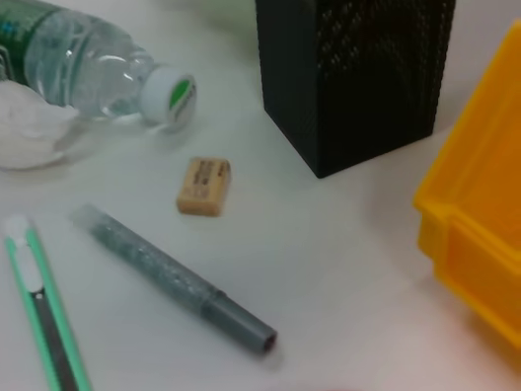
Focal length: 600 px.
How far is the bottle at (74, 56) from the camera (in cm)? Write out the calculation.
True size ≈ 5.5 cm
Edges: (57, 103), (90, 16)
Size in the image = sqrt((90 - 57)^2 + (103 - 16)^2) = 93 px
Distance from the camera = focal length * true size / size in the image = 600 * 5.5 / 93 = 35.5 cm
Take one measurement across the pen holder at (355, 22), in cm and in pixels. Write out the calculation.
True size ≈ 9.6 cm
Edges: (260, 64), (444, 64)
Size in the image = 444 - 260 = 184 px
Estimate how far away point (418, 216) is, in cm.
29.8
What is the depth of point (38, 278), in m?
0.30
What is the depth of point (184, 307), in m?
0.28
